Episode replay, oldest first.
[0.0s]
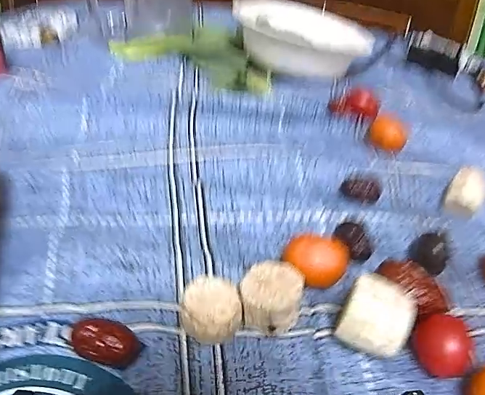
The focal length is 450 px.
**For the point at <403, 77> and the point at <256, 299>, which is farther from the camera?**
The point at <403, 77>.

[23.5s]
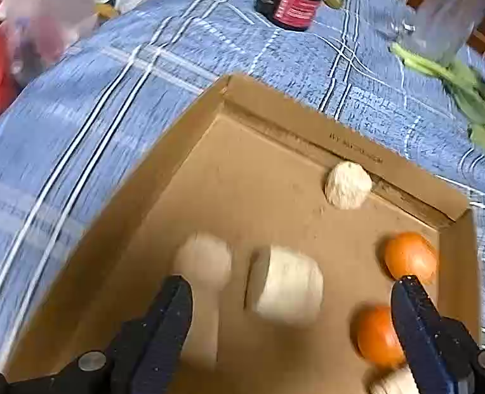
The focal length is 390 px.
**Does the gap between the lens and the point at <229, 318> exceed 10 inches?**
No.

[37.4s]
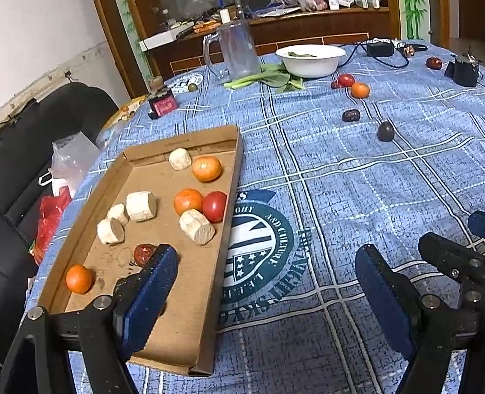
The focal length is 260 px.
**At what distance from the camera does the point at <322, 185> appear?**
~11.0 inches.

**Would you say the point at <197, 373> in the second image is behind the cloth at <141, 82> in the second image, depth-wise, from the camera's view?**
No.

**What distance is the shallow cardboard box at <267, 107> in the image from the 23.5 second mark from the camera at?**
~10.3 inches.

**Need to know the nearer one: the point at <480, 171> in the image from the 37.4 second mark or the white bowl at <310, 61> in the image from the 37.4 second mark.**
The point at <480, 171> in the image from the 37.4 second mark.

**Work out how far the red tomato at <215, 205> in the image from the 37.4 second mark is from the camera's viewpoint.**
~10.5 inches.

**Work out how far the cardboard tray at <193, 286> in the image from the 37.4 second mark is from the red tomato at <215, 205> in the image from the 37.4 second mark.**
~3.3 inches.

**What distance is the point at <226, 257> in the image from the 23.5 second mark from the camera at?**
~7.4 inches.

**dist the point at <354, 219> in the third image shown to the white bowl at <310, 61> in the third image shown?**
~14.3 inches.

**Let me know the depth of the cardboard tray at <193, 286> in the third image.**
~9.1 inches.

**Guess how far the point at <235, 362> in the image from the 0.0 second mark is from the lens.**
~7.4 inches.

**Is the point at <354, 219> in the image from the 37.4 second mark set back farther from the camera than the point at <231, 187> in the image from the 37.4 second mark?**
No.

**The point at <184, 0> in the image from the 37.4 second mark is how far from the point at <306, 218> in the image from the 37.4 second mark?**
~56.7 inches.

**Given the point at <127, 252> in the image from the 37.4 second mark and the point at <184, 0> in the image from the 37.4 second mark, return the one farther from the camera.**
The point at <184, 0> in the image from the 37.4 second mark.

